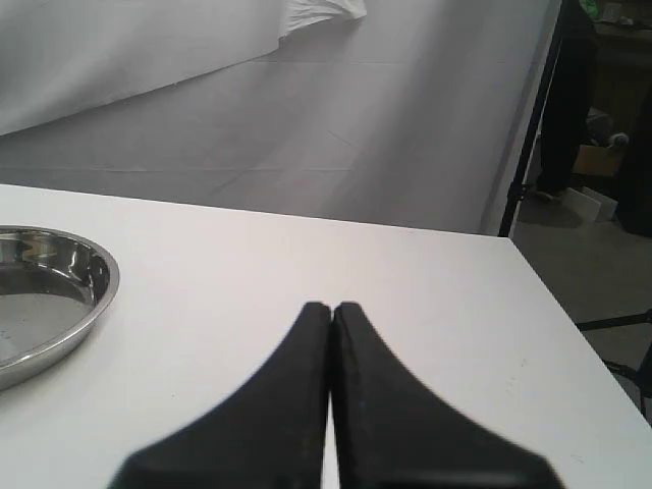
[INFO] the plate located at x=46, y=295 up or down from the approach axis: down
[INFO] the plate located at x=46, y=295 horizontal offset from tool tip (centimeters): left by 26
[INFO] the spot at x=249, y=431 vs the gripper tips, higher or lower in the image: lower
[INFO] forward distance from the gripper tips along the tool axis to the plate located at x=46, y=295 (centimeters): 33
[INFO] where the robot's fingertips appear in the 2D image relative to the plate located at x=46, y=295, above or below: below
